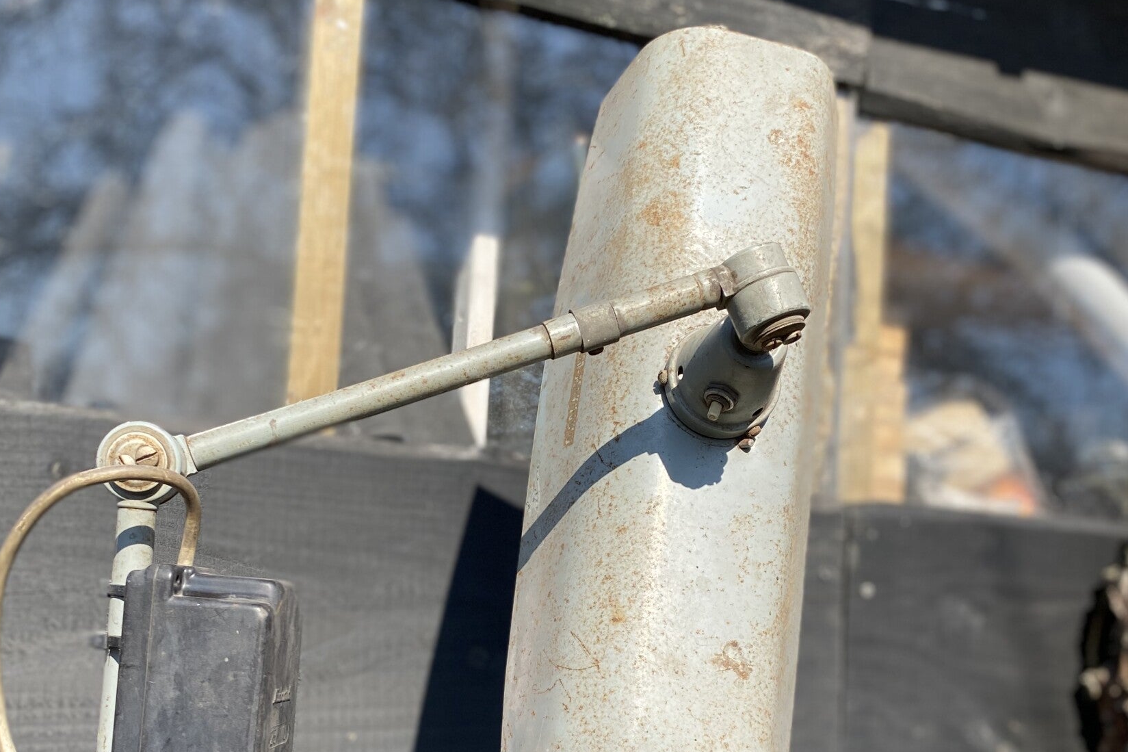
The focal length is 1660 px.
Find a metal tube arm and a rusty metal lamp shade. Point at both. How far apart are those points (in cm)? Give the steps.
Metal tube arm: at (466, 365), depth ≈ 70.0 cm
Rusty metal lamp shade: at (661, 490), depth ≈ 76.8 cm
Difference across the image ≈ 10.1 cm
Depth difference = 76.8 − 70.0 = 6.8 cm
Distance = √(difference across the image² + depth difference²) = √(10.1² + 6.8²) = 12.2 cm
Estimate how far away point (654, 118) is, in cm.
82.2
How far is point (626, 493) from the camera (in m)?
0.773
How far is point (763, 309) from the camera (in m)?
0.692
